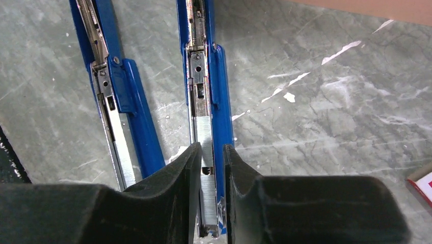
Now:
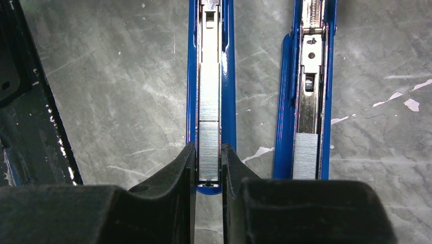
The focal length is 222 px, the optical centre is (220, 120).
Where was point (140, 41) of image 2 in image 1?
[70, 67]
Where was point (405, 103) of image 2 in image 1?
[284, 96]
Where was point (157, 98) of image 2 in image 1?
[92, 116]
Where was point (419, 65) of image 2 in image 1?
[290, 64]
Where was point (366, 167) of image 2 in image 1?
[262, 152]
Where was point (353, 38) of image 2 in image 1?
[240, 47]
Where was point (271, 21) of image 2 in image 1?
[174, 39]
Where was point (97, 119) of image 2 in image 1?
[43, 140]
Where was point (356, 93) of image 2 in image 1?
[248, 92]
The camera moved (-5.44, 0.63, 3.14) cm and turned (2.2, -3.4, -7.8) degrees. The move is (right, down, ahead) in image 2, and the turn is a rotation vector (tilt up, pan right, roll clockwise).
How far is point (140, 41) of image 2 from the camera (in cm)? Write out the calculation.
Match in image 1: (70, 67)
Lens distortion: small
Without the rotation = (70, 67) rotated by (-2.2, 3.4, 7.8) degrees = (97, 60)
Parallax in x = 97 - 140 = -43 px
Pixels from centre = 97 - 220 = -123 px
Depth = (focal length · move right - pixels from centre · move ahead) / parallax = (222 · (-5.44) - (-123) · 3.14) / (-43) = (-1207.68 - (-386.22)) / (-43) = -821.46 / (-43) = 19.1 cm
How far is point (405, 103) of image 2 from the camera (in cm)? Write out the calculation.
Match in image 1: (284, 96)
Lens distortion: small
Without the rotation = (284, 96) rotated by (-2.2, 3.4, 7.8) degrees = (300, 114)
Parallax in x = 300 - 405 = -105 px
Pixels from centre = 300 - 220 = 80 px
Depth = (focal length · move right - pixels from centre · move ahead) / parallax = (222 · (-5.44) - 80 · 3.14) / (-105) = (-1207.68 - 251.2) / (-105) = -1458.88 / (-105) = 13.9 cm
